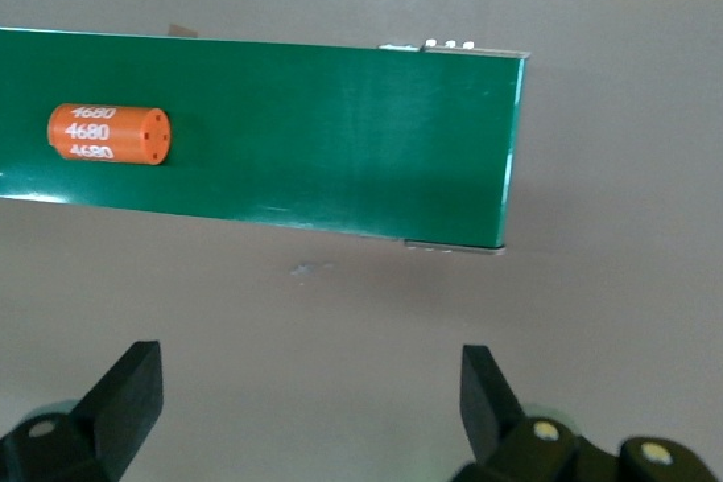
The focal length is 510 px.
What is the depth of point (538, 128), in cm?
45.4
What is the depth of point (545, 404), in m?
0.509
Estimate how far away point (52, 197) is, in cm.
45.0
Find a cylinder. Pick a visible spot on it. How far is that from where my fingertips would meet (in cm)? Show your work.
Where the fingertips would meet: at (316, 358), depth: about 16.4 cm
Cylinder: at (85, 131), depth: about 40.0 cm
Ahead = object depth - fingertip depth = 40.0 - 16.4 = 23.6 cm
Right of the fingertips: about -19.8 cm
Down from the fingertips: about -9.2 cm
Total distance = sqrt(ahead^2 + right^2 + down^2) = sqrt(23.6^2 + (-19.8)^2 + (-9.2)^2) = 32.2 cm
